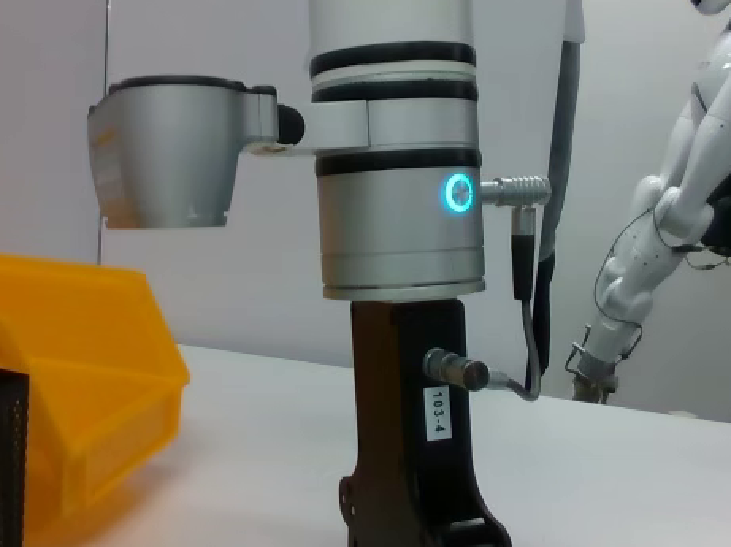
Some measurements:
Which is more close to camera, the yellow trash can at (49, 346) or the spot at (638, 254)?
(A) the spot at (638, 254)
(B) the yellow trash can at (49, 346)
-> B
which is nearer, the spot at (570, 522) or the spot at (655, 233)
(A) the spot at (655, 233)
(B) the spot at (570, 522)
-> B
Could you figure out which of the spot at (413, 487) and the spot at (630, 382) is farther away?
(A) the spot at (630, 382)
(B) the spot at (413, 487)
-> A
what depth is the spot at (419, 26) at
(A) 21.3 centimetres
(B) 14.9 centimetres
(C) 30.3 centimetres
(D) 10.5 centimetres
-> C
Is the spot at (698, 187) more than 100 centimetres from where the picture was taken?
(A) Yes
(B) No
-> A
